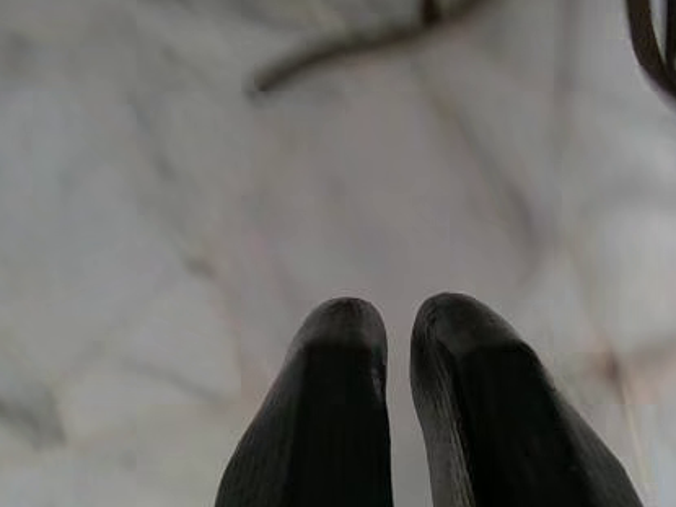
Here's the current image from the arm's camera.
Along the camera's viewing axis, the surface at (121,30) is 88.2 centimetres out.
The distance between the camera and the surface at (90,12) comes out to 89.0 centimetres.
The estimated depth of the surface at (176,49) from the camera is 87.1 centimetres.
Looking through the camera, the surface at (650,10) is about 57.6 centimetres away.
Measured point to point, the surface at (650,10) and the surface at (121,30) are 64.0 centimetres apart.
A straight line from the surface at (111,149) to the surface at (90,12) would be 19.8 centimetres long.
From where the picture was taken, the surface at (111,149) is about 84.4 centimetres away.
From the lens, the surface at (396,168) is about 82.6 centimetres away.
